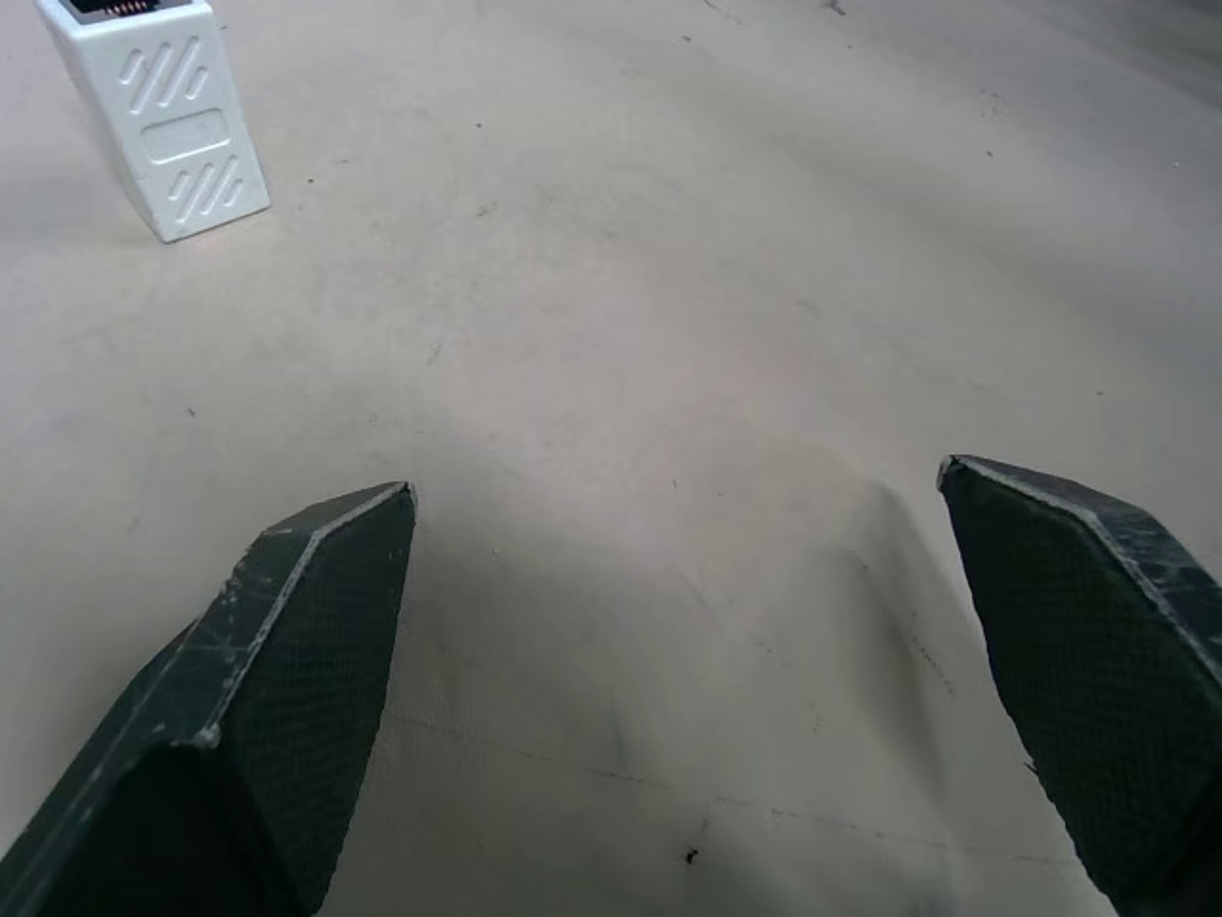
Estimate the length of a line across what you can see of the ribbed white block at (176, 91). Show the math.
Real span ≈ 2.1 cm
Edges: (106, 126), (230, 66)
Span in pixels = √((230 − 106)² + (126 − 66)²) = 138 px
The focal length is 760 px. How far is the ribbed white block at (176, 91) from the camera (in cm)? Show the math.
Distance = focal length × real span / span in pixels = 760 × 2.1 / 138 = 11.6 cm
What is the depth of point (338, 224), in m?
0.140
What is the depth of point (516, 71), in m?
0.173
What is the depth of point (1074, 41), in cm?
21.5
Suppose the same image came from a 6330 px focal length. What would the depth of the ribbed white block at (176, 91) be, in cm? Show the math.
Distance = focal length × real span / span in pixels = 6330 × 2.1 / 138 = 96.3 cm
